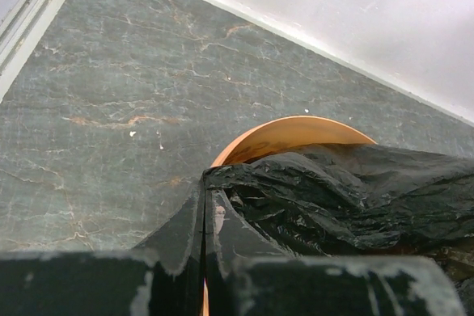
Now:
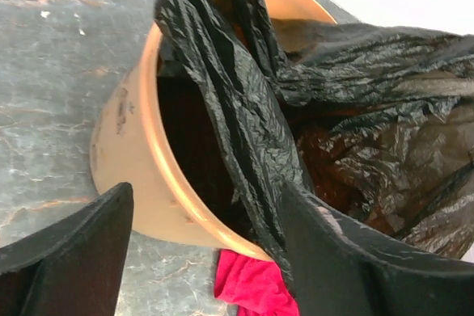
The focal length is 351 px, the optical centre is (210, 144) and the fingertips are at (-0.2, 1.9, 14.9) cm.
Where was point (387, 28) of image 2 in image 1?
[466, 159]
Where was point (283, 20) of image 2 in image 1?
[341, 143]
